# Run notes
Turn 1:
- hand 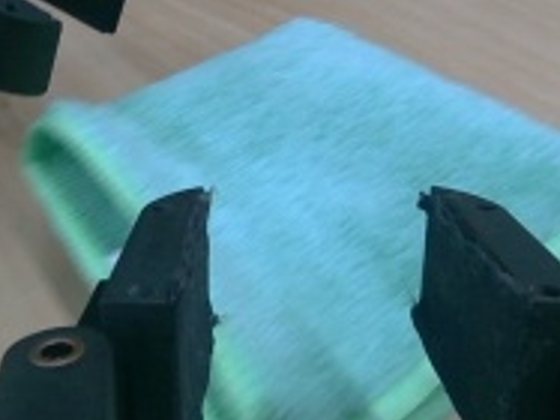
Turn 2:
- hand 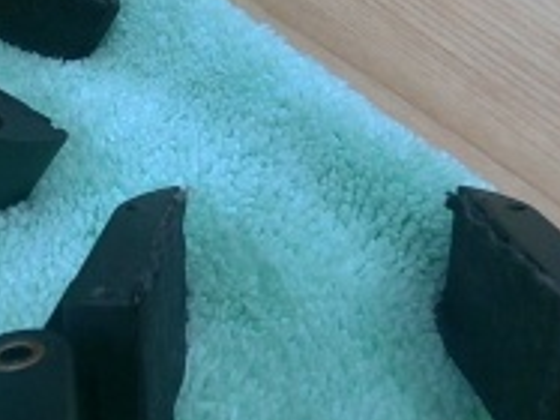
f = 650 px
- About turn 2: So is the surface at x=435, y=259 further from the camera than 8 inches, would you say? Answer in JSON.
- {"value": false}
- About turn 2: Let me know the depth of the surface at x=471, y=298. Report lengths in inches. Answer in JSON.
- {"value_in": 3.4}
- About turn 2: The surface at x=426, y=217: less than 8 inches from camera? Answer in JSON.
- {"value": true}
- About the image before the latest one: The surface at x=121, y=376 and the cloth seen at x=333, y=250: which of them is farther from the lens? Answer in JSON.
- {"value": "cloth seen at x=333, y=250"}
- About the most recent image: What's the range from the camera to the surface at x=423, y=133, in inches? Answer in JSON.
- {"value_in": 5.4}
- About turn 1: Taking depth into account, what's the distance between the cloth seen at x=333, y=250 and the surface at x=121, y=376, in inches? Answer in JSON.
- {"value_in": 3.8}
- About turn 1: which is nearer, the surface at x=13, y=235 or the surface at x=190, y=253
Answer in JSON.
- {"value": "surface at x=190, y=253"}
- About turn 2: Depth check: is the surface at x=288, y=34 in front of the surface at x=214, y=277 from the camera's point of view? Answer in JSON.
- {"value": false}
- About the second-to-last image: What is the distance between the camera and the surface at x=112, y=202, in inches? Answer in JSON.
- {"value_in": 7.0}
